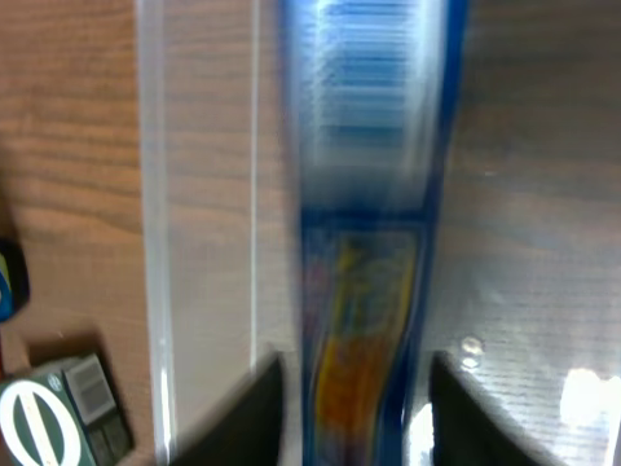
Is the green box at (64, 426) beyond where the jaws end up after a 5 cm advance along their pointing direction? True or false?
true
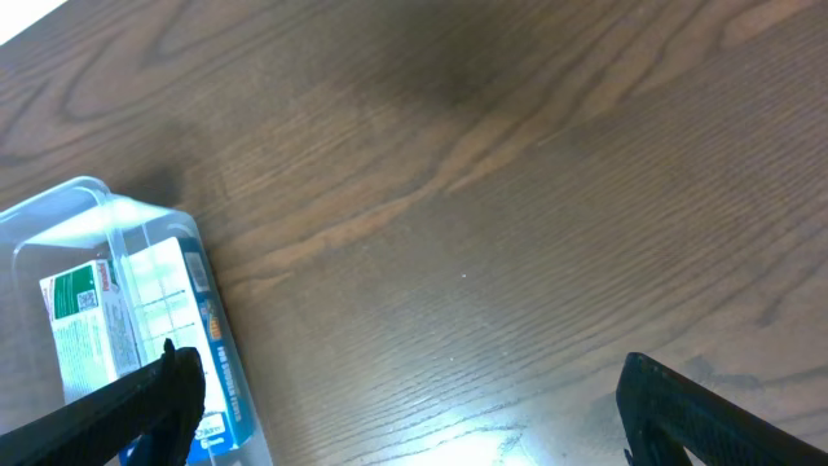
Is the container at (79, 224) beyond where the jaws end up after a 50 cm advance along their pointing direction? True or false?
false
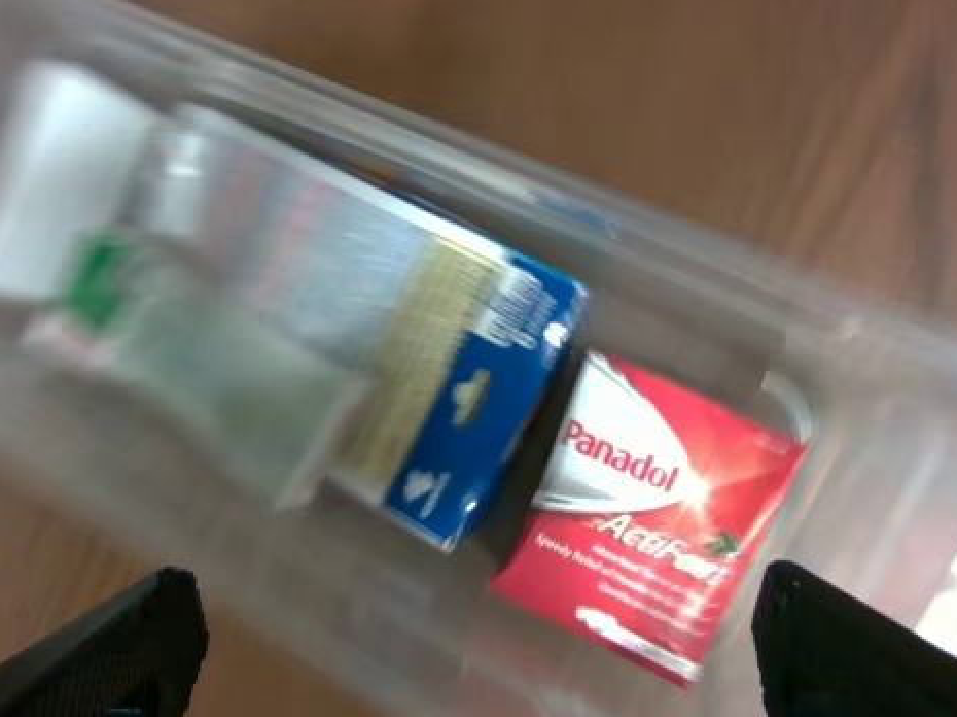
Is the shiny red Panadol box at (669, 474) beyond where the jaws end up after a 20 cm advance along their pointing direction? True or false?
false
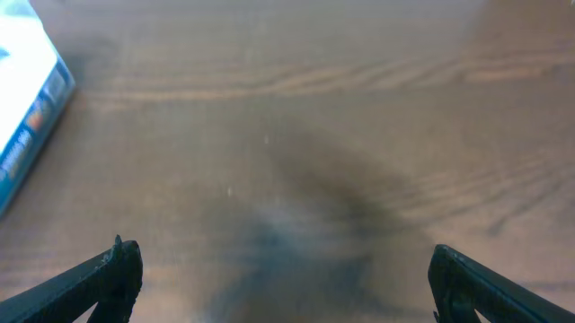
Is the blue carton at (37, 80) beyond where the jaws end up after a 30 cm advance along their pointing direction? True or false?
false
